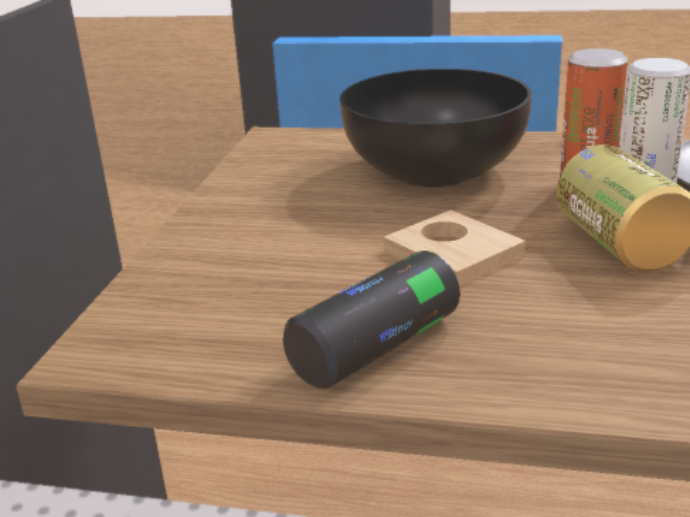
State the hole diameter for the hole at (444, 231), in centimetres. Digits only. 4
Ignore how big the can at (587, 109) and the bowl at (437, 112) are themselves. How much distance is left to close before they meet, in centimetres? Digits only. 4
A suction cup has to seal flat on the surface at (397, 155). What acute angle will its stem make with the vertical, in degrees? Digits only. 72
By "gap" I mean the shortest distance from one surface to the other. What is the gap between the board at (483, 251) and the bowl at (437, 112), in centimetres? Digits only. 5
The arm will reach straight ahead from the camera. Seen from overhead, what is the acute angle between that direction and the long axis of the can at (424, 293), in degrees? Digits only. 47
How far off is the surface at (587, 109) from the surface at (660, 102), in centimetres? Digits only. 7
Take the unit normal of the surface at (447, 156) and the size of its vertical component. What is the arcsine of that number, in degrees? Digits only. 18
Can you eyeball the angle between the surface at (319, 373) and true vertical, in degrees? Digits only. 0
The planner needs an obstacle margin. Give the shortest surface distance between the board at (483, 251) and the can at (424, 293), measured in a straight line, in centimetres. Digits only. 4
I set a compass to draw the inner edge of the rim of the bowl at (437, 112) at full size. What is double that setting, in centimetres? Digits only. 19
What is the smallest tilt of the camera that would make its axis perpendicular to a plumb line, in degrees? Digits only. 27
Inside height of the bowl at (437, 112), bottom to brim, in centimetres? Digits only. 8
